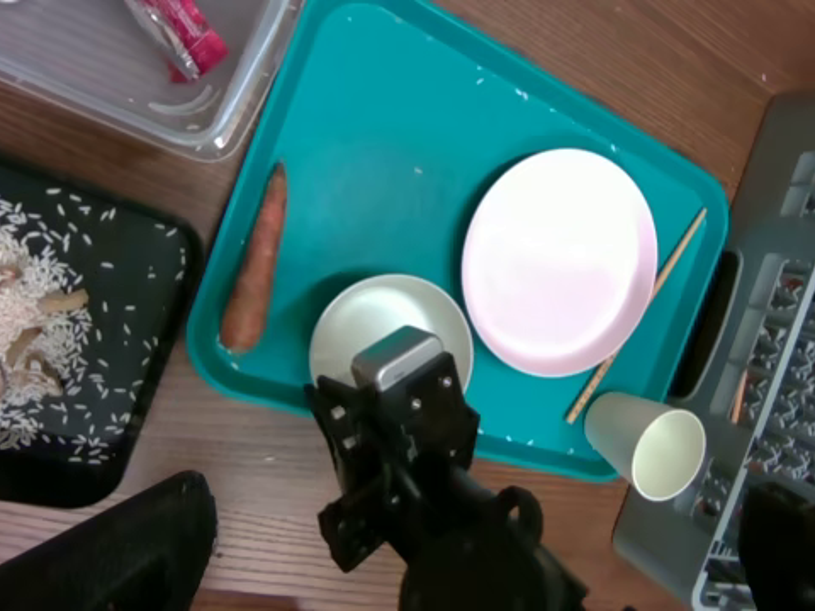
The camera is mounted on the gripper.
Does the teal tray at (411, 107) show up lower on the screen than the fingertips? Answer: No.
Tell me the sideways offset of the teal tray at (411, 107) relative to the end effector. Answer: 1.9 inches left.
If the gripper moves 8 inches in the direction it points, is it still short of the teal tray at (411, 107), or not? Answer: yes
